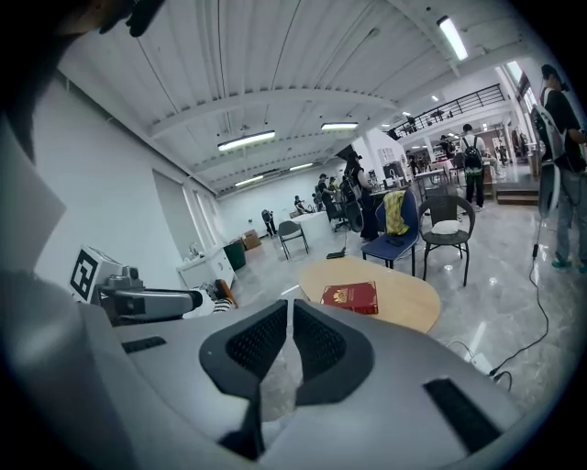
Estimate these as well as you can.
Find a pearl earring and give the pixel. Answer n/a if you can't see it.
n/a
